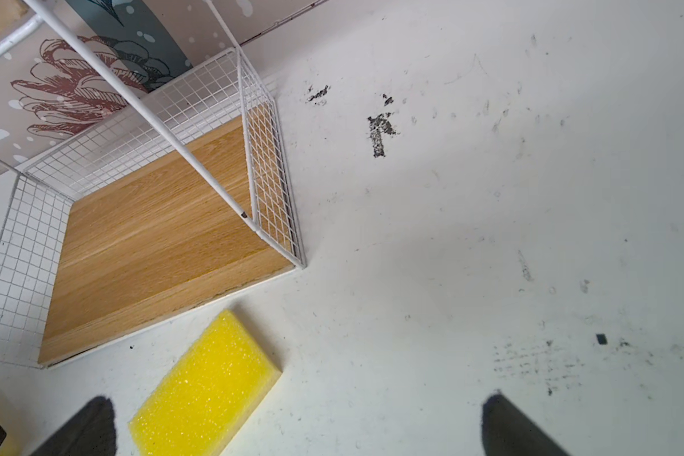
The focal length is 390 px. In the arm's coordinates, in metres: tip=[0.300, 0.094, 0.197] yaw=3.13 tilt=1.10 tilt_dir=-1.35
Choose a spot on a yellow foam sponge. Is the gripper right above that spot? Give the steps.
Yellow foam sponge: pixel (206, 396)
Going straight down, the gripper lands at: (420, 445)
Gap right in the image: about -0.148 m
Gap up in the image: about 0.032 m
Image right, in the arm's axes = (cos(yaw), sin(yaw)) = (cos(3.13), sin(3.13)) = (-1.000, 0.012)
Image up, in the arm's axes = (-sin(yaw), cos(yaw)) = (-0.012, -1.000)
Move = gap right * image right + gap up * image up = -0.148 * (-1.000, 0.012) + 0.032 * (-0.012, -1.000) = (0.148, -0.034) m
Goal = tip + move = (0.300, 0.094) + (0.148, -0.034) = (0.448, 0.060) m
Distance to move = sqrt(0.148^2 + (-0.034)^2) = 0.152 m
Lined up (within 0.02 m)? 0.152 >= 0.02, so no
